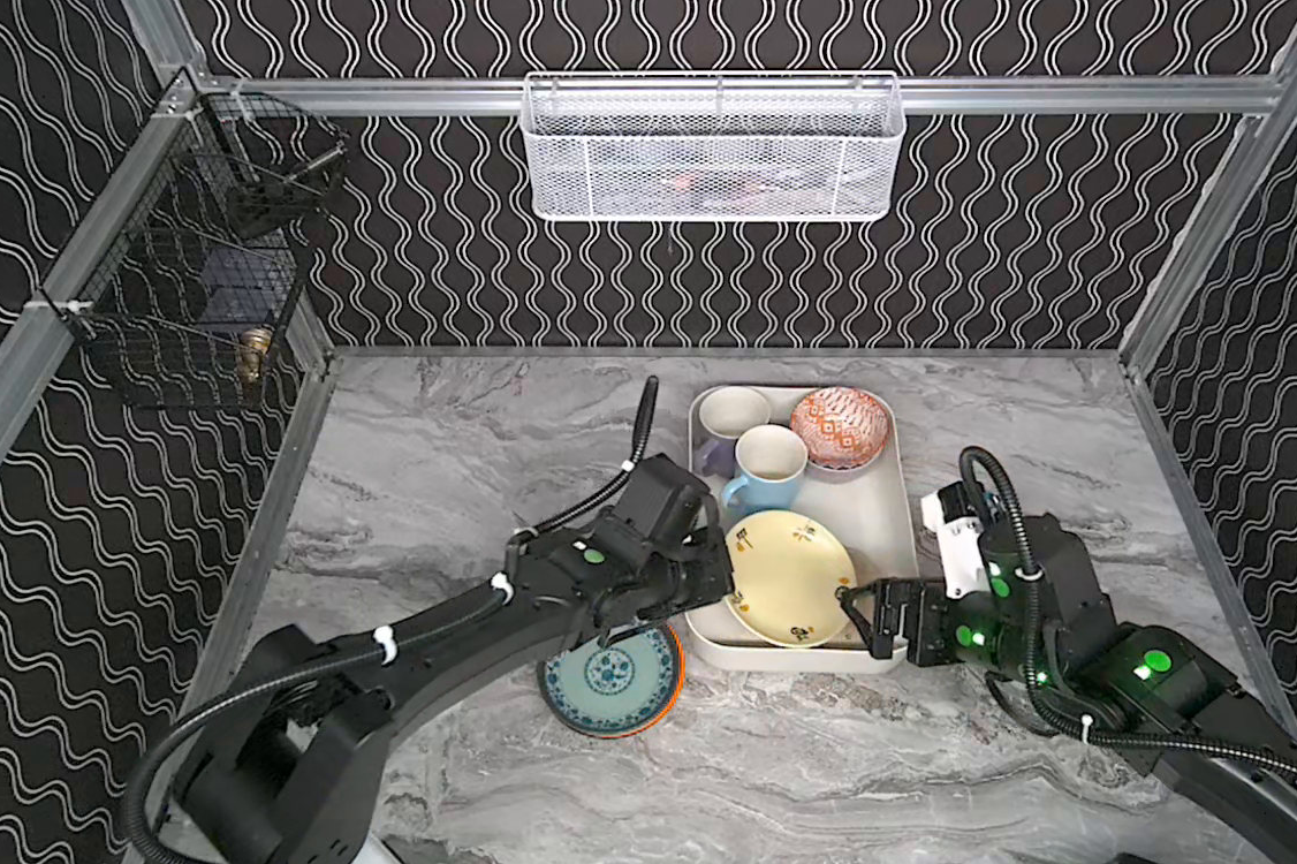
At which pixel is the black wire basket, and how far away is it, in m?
(190, 289), 0.948 m
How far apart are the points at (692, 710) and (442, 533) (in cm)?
37.8
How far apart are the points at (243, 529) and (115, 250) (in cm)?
42.4
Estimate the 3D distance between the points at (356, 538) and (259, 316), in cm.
30.0
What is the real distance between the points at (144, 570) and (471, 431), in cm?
40.6
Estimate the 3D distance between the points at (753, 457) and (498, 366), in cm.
40.8
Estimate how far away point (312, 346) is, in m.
1.223
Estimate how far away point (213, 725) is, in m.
0.467
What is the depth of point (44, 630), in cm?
74.5
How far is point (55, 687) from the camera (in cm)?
75.3
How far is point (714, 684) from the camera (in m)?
0.921
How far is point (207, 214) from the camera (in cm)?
100.1
